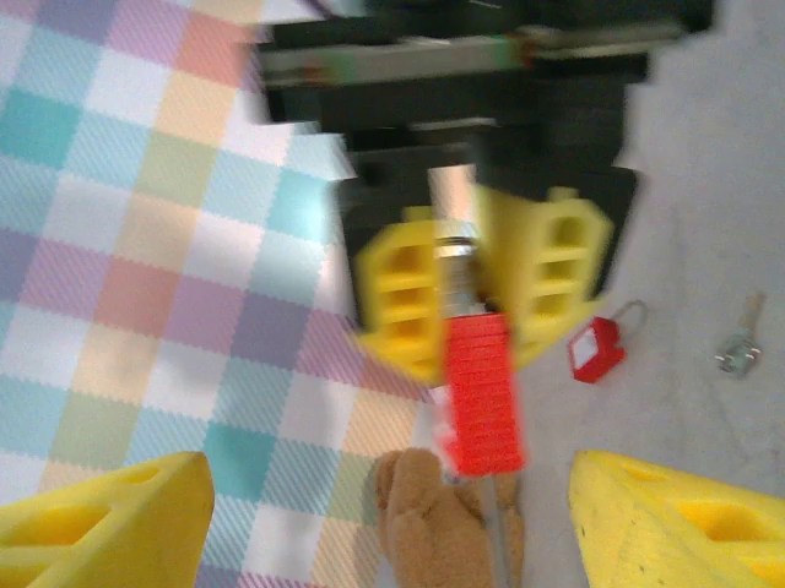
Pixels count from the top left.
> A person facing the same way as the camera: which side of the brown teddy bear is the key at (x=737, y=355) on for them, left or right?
Right
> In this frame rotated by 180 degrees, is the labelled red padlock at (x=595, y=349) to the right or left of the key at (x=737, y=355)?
Right
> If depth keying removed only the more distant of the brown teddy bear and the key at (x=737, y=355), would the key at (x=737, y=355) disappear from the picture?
No
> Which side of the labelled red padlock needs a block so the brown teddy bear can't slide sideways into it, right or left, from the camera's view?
Left
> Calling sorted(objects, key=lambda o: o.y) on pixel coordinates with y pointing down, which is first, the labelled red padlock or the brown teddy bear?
The labelled red padlock
